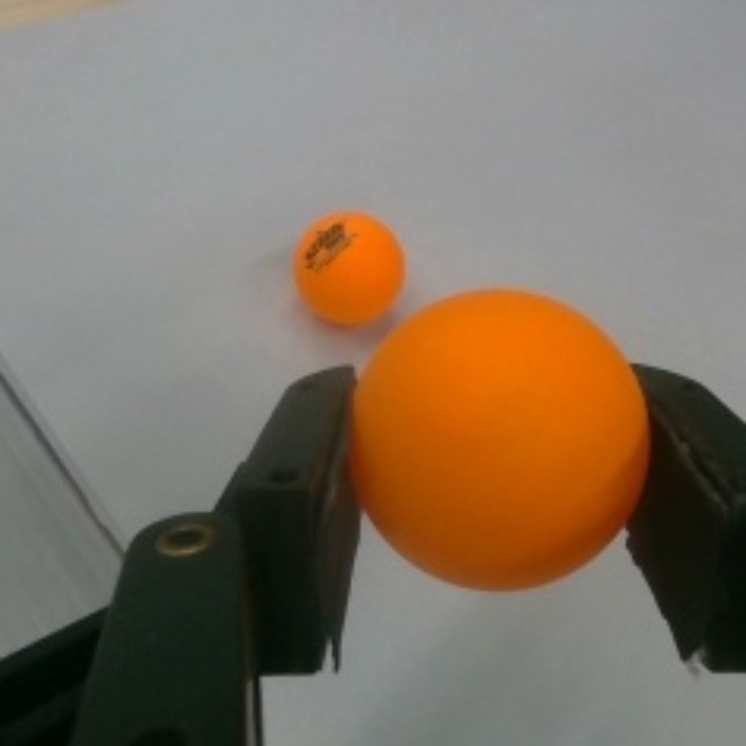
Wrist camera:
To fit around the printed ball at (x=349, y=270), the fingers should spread 0.037 metres.
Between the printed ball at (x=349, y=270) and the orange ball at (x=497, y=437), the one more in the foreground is the orange ball.
